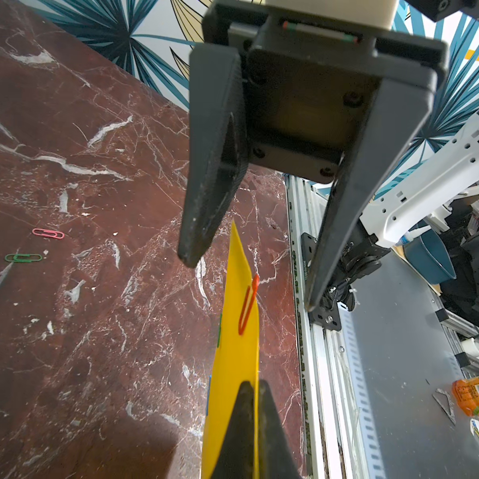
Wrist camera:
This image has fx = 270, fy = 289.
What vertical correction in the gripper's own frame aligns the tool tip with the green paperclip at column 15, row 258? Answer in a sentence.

Move 49mm down.

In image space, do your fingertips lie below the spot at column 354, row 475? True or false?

False.

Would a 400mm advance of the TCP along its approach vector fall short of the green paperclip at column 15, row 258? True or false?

false

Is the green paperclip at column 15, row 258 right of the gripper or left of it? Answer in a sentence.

The answer is left.

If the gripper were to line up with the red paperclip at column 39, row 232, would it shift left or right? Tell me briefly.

Left, I think.

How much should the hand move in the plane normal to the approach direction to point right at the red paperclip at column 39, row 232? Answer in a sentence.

The gripper should go 232mm left and 38mm down.

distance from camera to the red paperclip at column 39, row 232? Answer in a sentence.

I'd say 292mm.

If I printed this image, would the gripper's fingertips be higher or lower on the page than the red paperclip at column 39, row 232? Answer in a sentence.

In the image, the gripper's fingertips appear lower than the red paperclip at column 39, row 232.

